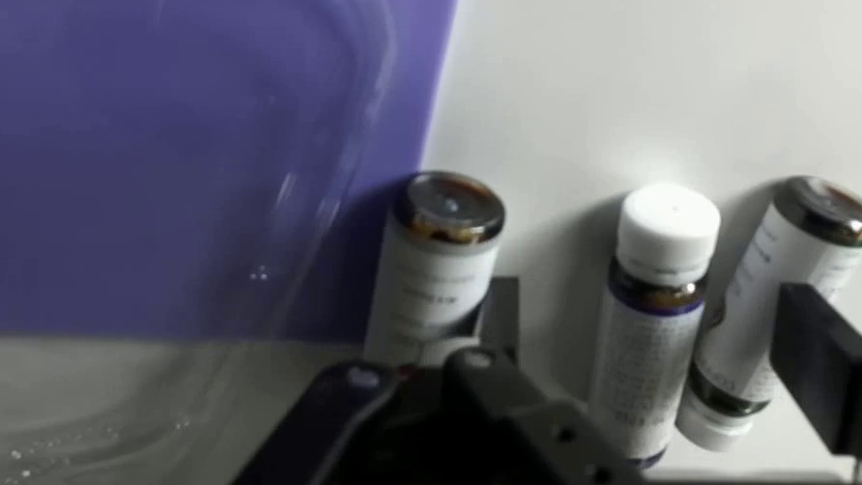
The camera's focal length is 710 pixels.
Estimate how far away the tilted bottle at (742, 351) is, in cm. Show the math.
Real size ≈ 8.1 cm
Opposite edges: (689, 440), (841, 187)
Size in the image = √((841 − 689)² + (440 − 187)²) = 295 px
Distance = focal length × real size / size in the image = 710 × 8.1 / 295 = 19.5 cm
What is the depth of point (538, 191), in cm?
16.7
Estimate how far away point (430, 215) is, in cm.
13.9
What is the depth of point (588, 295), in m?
0.189
